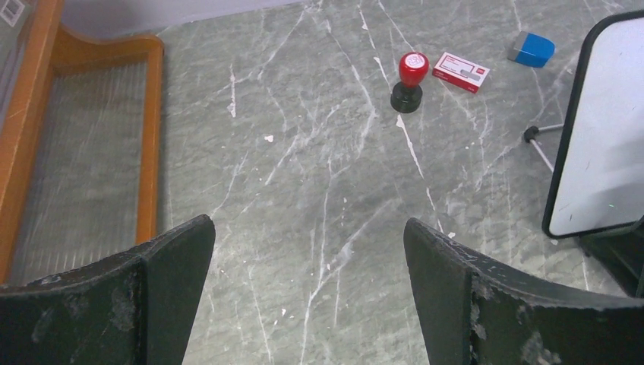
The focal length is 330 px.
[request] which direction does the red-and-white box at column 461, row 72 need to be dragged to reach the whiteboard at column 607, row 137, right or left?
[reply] right
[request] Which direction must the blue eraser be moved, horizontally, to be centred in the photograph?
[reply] left
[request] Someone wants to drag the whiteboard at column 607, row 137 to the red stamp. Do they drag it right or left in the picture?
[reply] left
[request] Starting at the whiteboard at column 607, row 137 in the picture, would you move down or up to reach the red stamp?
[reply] up
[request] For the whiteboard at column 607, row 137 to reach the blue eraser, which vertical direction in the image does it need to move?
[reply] up
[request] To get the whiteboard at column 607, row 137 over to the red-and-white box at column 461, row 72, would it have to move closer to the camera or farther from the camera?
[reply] farther
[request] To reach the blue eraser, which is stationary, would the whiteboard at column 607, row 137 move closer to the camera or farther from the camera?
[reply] farther
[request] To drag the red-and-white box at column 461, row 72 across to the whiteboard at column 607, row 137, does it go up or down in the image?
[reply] down
